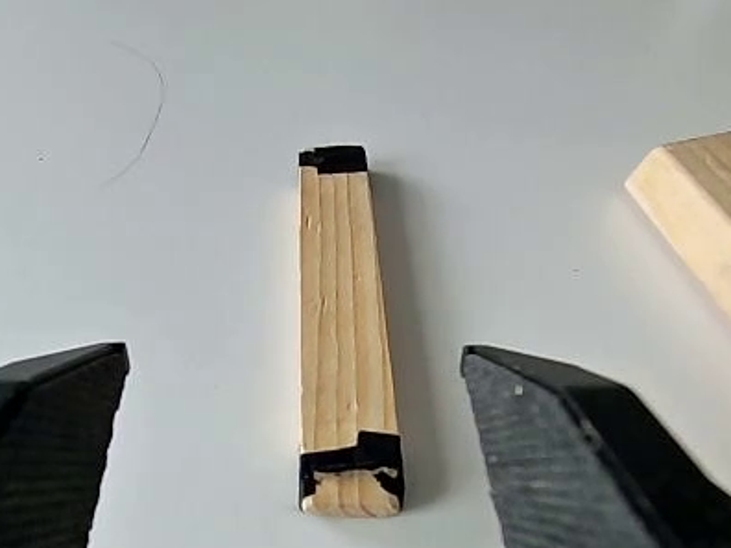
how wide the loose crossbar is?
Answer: Somewhere near 2.4 cm.
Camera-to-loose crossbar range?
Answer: It's roughly 15.3 cm from the lens.
